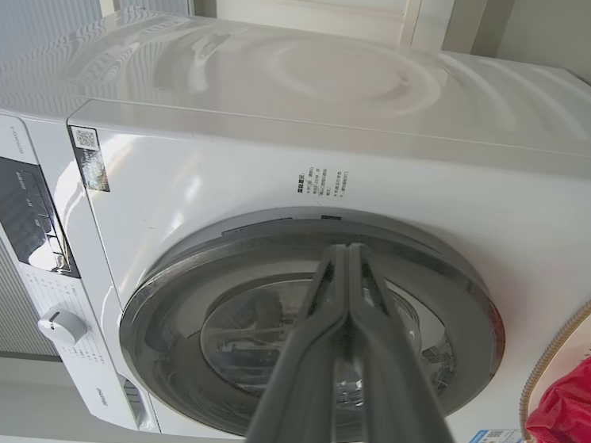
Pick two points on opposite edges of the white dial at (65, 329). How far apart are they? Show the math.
Physical size ≈ 5.4 cm
Endpoints: (44, 314), (78, 339)
Apparent size = √((78 - 44)² + (339 - 314)²) = 42 px
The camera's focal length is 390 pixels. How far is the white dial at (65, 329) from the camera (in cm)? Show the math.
Depth = focal length · physical size / apparent size = 390 · 5.4 / 42 = 50.1 cm
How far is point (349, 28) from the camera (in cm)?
130.3
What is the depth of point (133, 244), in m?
0.44
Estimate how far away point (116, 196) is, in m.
0.40
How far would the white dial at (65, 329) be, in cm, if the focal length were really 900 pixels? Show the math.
Depth = focal length · physical size / apparent size = 900 · 5.4 / 42 = 115.7 cm
